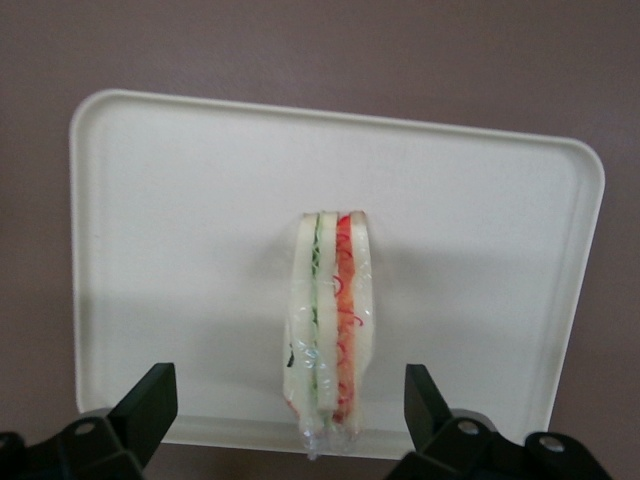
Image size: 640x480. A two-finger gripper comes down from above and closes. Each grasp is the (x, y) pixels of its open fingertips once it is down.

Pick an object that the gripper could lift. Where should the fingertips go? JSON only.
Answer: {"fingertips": [[269, 340], [386, 341]]}

